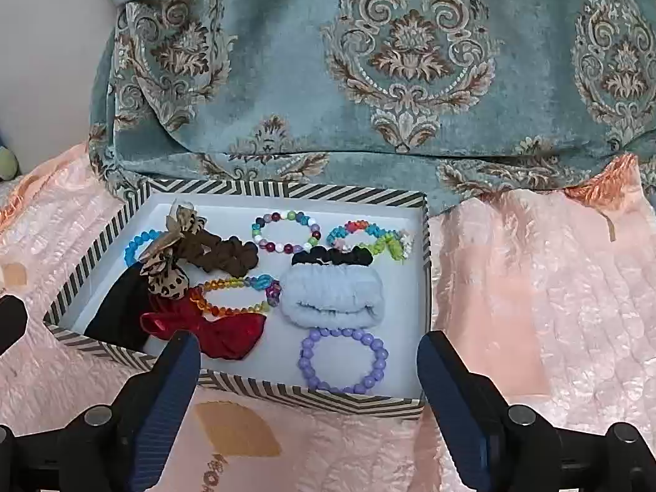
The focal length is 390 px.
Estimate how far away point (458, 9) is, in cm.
37.4
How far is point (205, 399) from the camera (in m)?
0.27
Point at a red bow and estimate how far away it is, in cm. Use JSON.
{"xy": [228, 338], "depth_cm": 29.2}
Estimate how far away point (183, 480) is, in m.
0.22
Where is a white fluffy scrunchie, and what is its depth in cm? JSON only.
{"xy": [329, 296], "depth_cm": 29.3}
